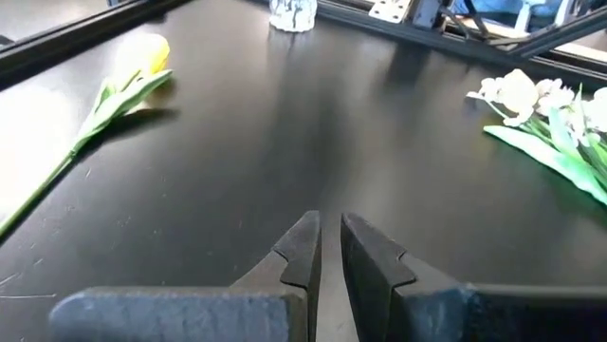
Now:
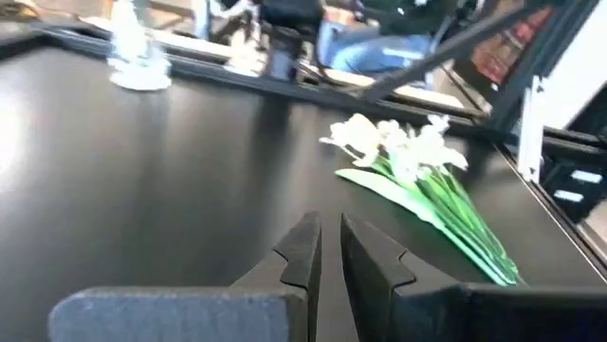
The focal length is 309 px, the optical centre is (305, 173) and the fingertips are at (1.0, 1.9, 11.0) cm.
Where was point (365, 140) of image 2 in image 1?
[522, 99]
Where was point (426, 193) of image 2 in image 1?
[589, 161]
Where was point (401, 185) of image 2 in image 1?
[558, 149]
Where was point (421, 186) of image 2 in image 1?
[584, 153]
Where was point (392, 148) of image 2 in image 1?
[552, 110]
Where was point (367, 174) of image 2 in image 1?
[519, 133]
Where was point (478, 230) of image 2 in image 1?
out of view
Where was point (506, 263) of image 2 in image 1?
out of view
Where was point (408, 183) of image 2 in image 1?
[567, 148]
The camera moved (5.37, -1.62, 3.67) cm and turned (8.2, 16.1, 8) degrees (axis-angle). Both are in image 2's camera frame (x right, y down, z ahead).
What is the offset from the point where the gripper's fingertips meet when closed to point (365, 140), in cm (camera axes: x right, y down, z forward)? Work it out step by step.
In image 1: (522, 99)
Lens distortion: small
Without the rotation = (522, 99) rotated by (-8.2, -16.1, -8) degrees = (401, 132)
Shift in x = 401 - 365 = 36 px
Pixels from centre = 401 - 305 = 96 px
Depth = (focal length * move right - pixels from centre * move ahead) / shift = (309 * 5.37 - 96 * 3.67) / 36 = (1659.33 - 352.32) / 36 = 1307.01 / 36 = 36.3 cm
Right of the camera = (x - centre x) * depth / focal length = (365 - 305) * 36.3 / 309 = 7.0 cm
Down from the camera = (y - centre y) * depth / focal length = (140 - 173) * 36.3 / 309 = -3.9 cm
From the fingertips = (right, down, depth) - fingertips = (7.0, -3.9, 36.3) - (1.0, 1.9, 11.0) = (6.0, -5.8, 25.3) cm
Is that point where the fingertips would close? no
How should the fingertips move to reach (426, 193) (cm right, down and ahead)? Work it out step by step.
In image 1: (589, 161)
Lens distortion: small, but the shift is too small to rely on once the turn is undone
Depth by eye: about 31.7 cm
Right of the camera = (x - centre x) * depth / focal length = (426 - 305) * 31.7 / 309 = 12.4 cm
Down from the camera = (y - centre y) * depth / focal length = (193 - 173) * 31.7 / 309 = 2.1 cm
From the fingertips = (right, down, depth) - fingertips = (12.4, 2.1, 31.7) - (1.0, 1.9, 11.0) = (11.4, 0.2, 20.7) cm
Is that point where the fingertips would close? no
